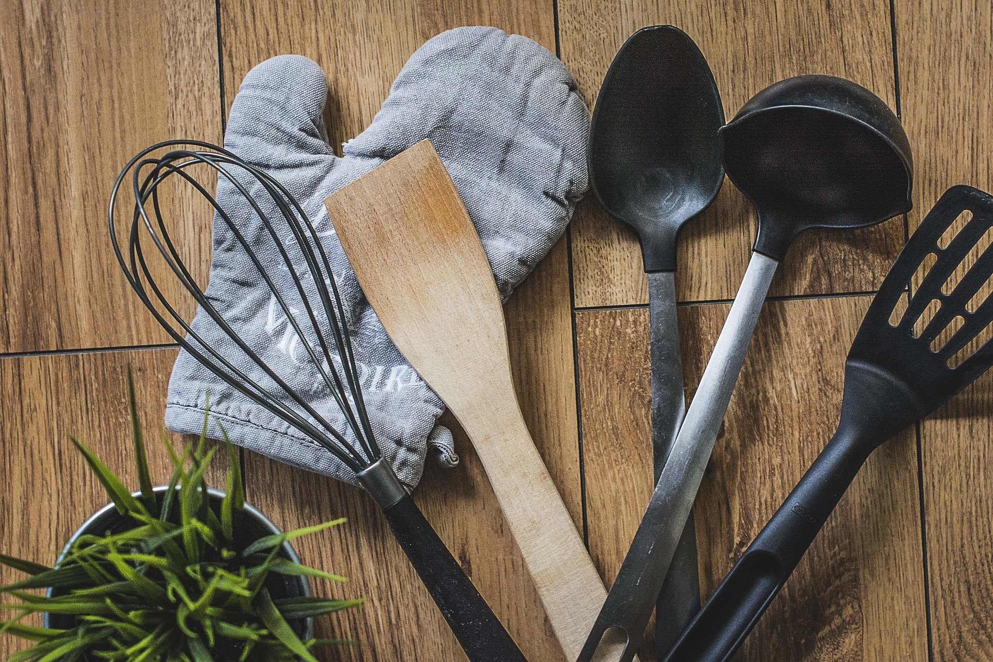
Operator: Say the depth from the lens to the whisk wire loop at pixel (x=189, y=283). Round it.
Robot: It's about 45 cm away.
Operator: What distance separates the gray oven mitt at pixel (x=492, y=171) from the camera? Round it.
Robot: That's 48 cm.
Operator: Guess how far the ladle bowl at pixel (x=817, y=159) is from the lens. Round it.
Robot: Close to 47 cm.
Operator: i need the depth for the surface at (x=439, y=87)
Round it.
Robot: Roughly 47 cm.
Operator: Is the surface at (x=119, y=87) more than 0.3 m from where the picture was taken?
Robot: Yes
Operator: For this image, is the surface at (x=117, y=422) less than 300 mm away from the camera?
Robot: No
